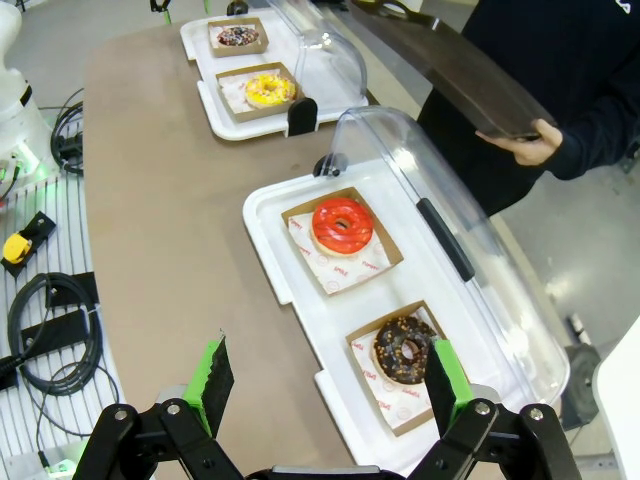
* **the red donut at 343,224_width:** 8.7 centimetres
